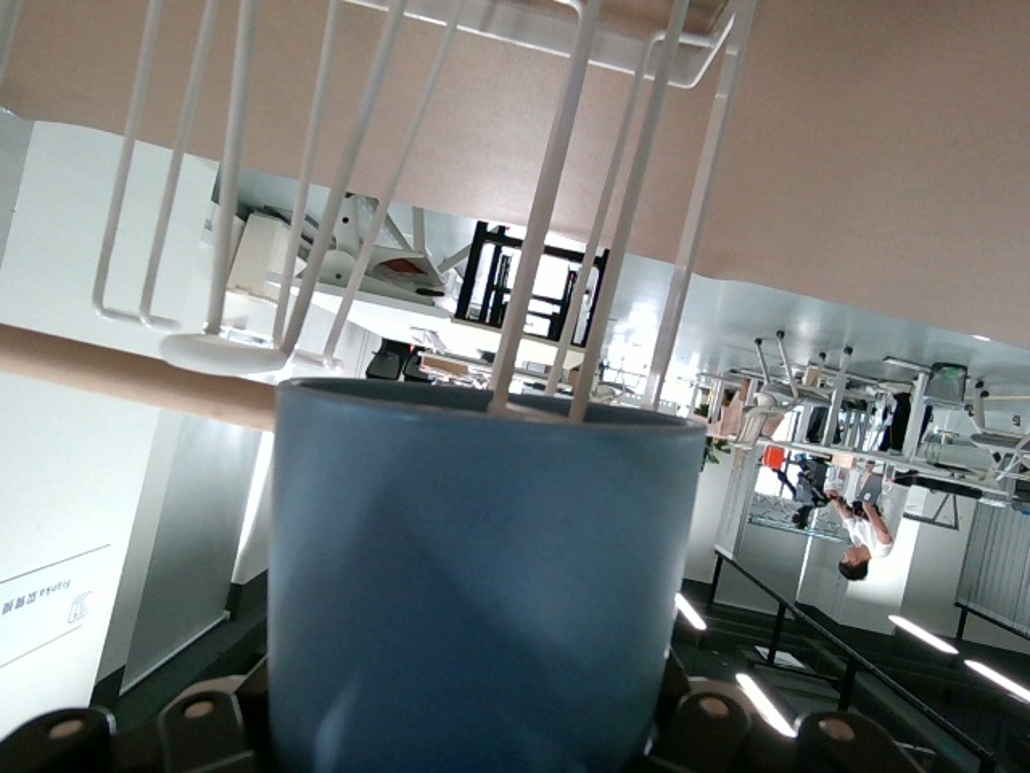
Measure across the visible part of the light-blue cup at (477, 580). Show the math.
True span ≈ 6.7 cm
Opposite edges: (270, 573), (678, 588)
Span in pixels = √((678 − 270)² + (588 − 573)²) = 408 px
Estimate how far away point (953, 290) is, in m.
0.45
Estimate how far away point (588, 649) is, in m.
0.09
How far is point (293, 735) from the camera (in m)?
0.10
